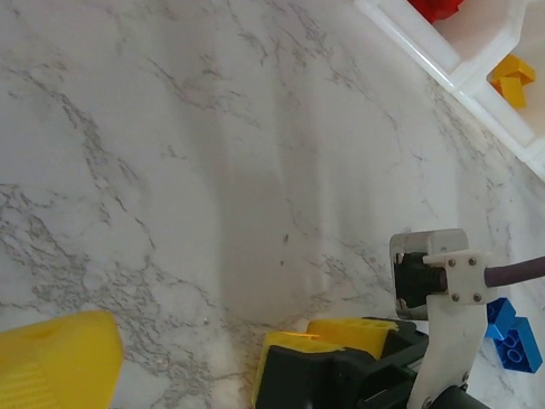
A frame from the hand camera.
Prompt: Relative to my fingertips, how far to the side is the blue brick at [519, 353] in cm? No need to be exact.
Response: right: 16

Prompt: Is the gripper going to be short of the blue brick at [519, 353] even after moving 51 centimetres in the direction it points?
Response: no

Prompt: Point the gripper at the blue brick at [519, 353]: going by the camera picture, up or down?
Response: down

